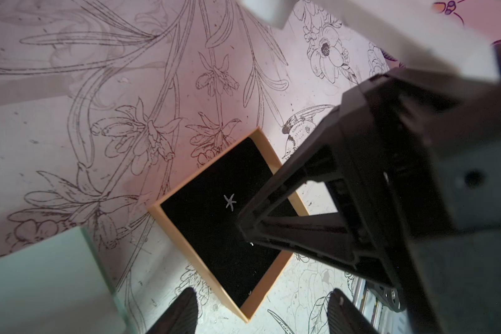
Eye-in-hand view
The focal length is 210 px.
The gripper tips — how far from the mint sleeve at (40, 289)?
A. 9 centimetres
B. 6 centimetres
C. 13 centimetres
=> A
